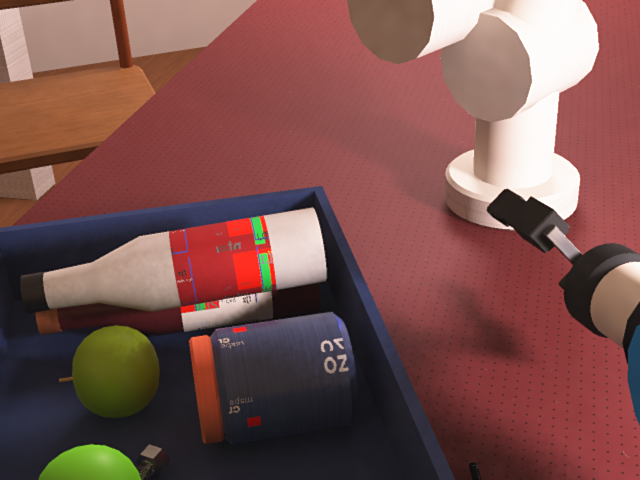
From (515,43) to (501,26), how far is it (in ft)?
0.066

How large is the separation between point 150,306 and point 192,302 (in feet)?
0.106

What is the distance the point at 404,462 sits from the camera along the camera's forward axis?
0.620 m

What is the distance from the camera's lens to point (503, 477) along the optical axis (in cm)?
63.1

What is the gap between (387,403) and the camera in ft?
2.131

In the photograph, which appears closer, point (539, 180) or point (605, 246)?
point (605, 246)

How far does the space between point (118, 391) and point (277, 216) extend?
180 millimetres

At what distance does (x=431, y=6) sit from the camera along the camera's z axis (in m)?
0.789

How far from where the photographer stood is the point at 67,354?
771 millimetres

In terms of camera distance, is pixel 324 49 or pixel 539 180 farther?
pixel 324 49

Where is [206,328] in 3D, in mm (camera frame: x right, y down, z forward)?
(-96, 75, 783)

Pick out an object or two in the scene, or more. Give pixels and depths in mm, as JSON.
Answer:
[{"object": "jar", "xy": [274, 378], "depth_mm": 625}]

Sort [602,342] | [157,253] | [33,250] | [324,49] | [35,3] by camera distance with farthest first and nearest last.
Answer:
[35,3]
[324,49]
[33,250]
[602,342]
[157,253]

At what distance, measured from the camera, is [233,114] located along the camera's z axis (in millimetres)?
1216

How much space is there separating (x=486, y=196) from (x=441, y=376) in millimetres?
246

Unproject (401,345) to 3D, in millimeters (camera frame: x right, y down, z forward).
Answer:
(67, 87, 766)

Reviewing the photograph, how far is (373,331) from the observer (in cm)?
66.4

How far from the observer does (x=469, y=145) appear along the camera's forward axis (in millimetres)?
1100
